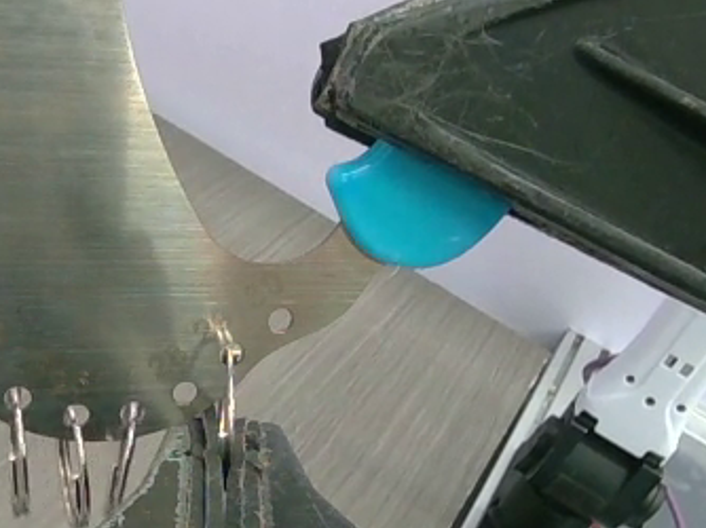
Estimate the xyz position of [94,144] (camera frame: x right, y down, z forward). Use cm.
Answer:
(-3.6, -1.7, 11.4)

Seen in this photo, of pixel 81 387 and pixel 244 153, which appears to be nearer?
pixel 81 387

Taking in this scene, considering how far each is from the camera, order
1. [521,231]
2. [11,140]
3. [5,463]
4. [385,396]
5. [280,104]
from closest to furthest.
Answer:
[11,140]
[5,463]
[385,396]
[521,231]
[280,104]

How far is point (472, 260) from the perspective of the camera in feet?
2.965

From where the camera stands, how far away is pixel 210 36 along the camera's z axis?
0.953m

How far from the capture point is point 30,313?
0.390 feet

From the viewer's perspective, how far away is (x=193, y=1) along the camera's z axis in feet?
3.100

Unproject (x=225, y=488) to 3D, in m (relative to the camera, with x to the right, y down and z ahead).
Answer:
(-0.016, 0.028, 0.102)

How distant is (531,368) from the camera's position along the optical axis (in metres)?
0.855

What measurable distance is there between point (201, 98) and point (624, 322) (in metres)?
0.533

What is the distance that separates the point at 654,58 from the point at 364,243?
4.9 cm

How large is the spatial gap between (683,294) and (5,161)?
10.3 cm

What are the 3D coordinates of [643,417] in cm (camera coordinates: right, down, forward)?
(18.6, 10.0, 55.6)

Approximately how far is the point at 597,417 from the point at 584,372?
307mm

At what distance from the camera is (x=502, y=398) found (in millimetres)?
800

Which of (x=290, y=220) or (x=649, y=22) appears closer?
(x=649, y=22)

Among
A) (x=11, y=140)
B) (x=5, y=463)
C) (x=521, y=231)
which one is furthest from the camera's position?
(x=521, y=231)

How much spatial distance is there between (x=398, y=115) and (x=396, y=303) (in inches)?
29.29

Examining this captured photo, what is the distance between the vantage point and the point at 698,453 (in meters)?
0.838

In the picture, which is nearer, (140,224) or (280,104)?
(140,224)

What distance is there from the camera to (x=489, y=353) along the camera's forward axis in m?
0.848

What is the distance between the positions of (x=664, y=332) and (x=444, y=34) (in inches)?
18.41

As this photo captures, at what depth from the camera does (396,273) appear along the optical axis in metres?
0.904
